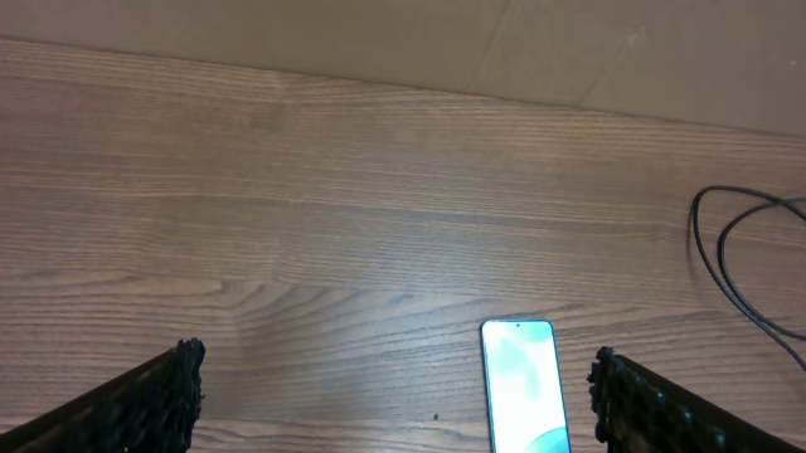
Are my finger tips less than 61 centimetres off from the phone located at <522, 365>? (yes/no)
Yes
